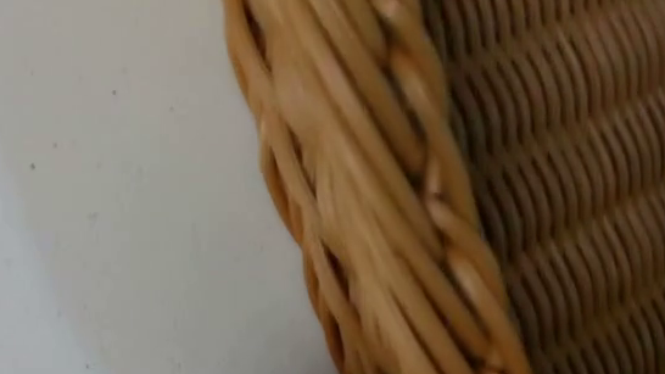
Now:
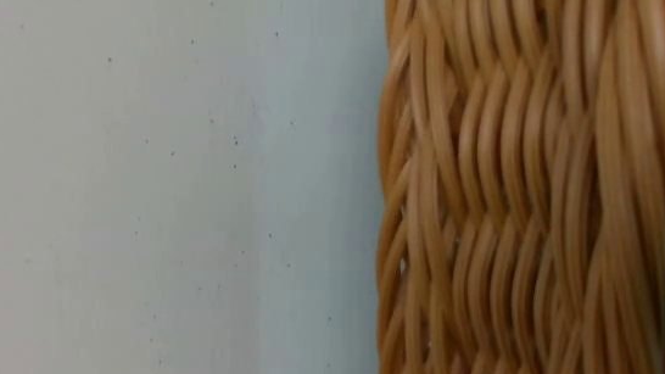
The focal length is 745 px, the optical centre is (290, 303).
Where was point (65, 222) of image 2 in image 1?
out of view
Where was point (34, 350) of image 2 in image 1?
out of view
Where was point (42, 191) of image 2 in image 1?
out of view
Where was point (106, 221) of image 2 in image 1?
out of view
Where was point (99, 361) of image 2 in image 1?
out of view
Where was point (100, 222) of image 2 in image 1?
out of view
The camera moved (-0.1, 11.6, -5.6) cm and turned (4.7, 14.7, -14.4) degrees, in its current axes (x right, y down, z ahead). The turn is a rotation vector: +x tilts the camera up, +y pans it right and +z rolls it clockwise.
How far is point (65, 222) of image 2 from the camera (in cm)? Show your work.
Same point in image 1: out of view, so can't triangulate
Estimated depth ~ 20.6 cm
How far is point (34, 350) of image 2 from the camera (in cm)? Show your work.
Same point in image 1: out of view, so can't triangulate
Estimated depth ~ 20.4 cm
